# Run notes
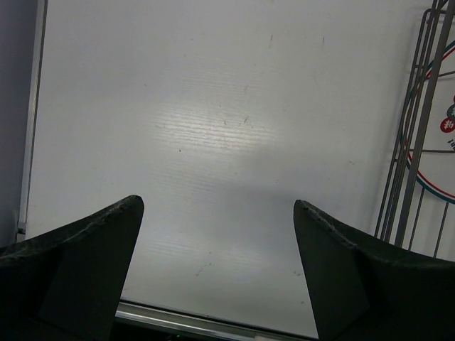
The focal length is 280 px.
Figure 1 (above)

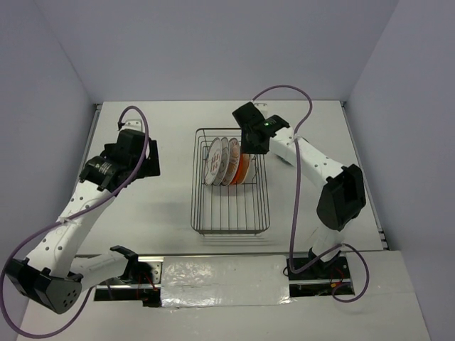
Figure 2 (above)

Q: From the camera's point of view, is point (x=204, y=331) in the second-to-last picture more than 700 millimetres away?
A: no
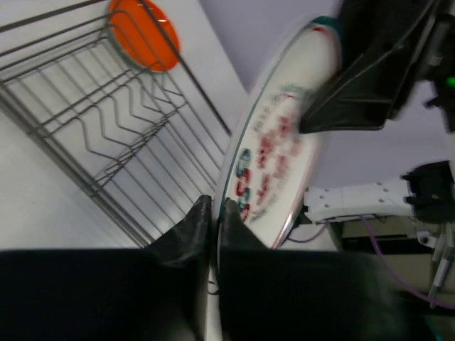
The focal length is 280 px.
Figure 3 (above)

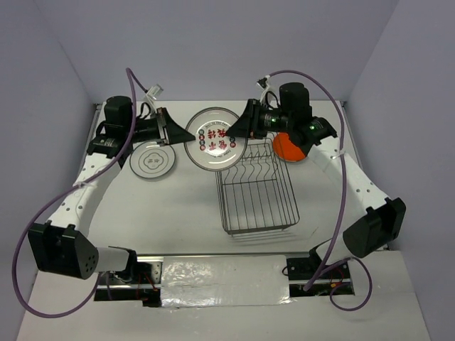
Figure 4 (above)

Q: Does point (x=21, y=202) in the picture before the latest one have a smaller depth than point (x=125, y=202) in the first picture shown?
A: no
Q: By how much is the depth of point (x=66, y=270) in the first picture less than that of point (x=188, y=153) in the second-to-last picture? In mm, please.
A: 476 millimetres
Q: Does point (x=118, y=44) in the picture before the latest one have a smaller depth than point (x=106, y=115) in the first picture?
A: no
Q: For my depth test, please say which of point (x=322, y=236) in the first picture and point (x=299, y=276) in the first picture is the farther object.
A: point (x=299, y=276) in the first picture
